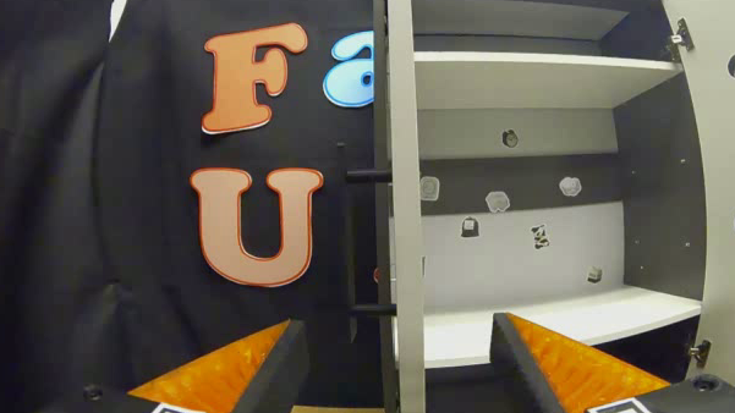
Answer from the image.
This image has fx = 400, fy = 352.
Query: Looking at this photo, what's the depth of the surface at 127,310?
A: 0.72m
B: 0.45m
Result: A
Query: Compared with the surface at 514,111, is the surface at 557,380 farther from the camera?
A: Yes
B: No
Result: B
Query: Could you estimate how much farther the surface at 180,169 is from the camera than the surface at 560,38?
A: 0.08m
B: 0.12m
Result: B
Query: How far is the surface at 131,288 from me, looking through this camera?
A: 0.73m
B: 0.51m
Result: A
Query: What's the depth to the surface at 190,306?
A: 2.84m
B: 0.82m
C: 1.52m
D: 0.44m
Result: B
